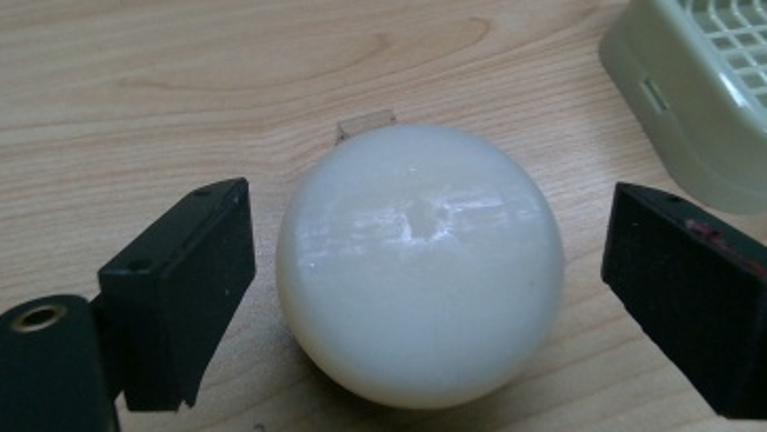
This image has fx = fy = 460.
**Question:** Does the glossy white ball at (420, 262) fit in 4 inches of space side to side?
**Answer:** yes

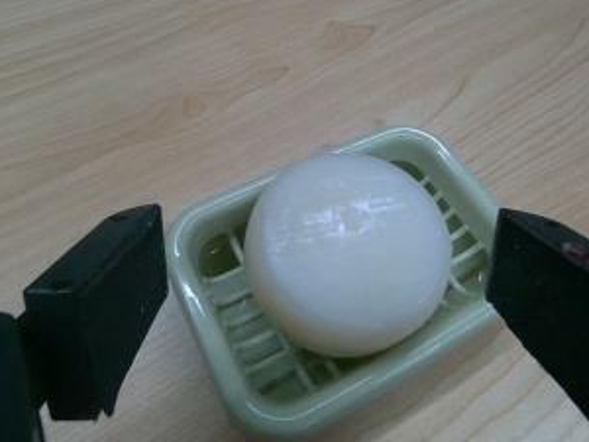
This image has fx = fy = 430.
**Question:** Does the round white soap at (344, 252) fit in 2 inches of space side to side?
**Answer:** no

